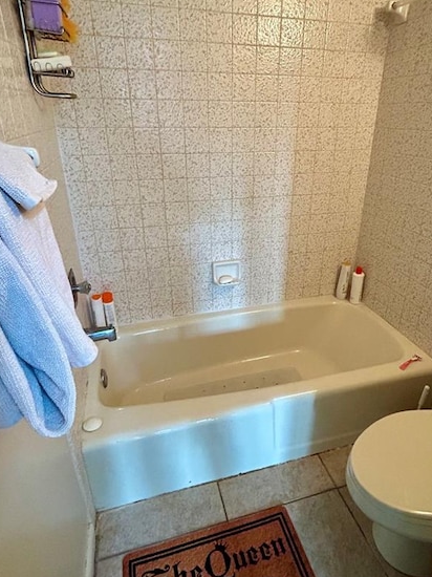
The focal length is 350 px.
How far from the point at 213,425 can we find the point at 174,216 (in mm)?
941

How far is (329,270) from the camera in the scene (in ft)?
6.46

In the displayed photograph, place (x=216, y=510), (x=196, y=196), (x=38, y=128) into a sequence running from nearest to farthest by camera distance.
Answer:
(x=38, y=128)
(x=216, y=510)
(x=196, y=196)

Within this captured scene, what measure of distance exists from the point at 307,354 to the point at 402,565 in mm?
1032

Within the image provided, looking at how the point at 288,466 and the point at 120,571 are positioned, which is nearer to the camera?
the point at 120,571

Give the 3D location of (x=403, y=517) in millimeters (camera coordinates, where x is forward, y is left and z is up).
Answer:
(915, -494, -598)

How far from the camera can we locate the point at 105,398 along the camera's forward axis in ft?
5.17

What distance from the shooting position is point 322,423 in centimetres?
147

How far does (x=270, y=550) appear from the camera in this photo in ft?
4.00

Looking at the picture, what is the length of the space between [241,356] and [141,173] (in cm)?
110

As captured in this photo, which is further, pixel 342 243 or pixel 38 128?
pixel 342 243

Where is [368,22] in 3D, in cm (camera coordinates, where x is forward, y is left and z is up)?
(146, -68, 119)

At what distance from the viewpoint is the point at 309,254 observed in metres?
1.91

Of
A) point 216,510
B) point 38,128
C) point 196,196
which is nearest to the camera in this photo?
point 38,128

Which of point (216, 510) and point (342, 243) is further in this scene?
point (342, 243)

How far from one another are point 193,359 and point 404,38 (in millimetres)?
1796

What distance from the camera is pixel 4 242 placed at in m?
0.42

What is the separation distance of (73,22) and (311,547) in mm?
2021

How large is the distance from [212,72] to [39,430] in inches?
58.3

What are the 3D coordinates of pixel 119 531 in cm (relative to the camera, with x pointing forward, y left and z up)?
(131, 34, -86)

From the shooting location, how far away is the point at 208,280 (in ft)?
6.09

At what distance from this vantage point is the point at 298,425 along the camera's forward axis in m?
1.44

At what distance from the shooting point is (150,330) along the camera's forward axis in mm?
1797
